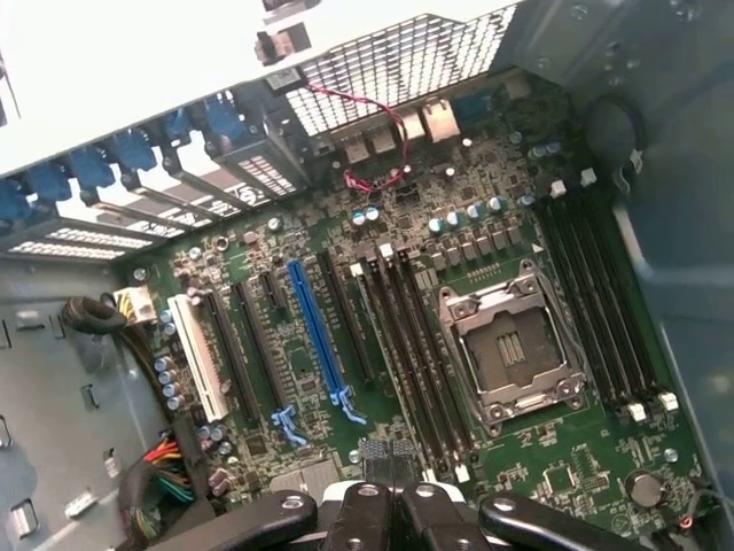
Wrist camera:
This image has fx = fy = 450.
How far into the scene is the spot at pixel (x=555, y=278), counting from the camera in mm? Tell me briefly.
Looks like 297mm.
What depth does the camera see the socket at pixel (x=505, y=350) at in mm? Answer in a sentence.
That's 297mm.
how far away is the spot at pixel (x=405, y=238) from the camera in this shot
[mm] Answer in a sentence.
The spot at pixel (x=405, y=238) sits about 303mm away.
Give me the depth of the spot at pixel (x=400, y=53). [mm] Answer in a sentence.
It's roughly 206mm from the lens.
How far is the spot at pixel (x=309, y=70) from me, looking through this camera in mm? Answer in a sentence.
The camera is 189mm from the spot at pixel (x=309, y=70).
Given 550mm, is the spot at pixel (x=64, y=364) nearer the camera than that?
yes
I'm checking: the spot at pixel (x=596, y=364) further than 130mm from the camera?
yes
